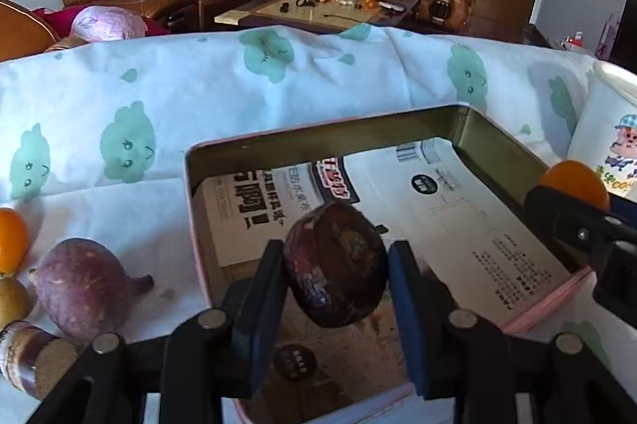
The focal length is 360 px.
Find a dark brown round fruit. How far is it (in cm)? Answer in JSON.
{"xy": [333, 256], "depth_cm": 10.2}
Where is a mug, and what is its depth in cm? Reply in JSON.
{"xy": [627, 128], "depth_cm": 21.3}
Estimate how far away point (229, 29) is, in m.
1.539
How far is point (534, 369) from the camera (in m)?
0.061
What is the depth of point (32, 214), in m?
0.179
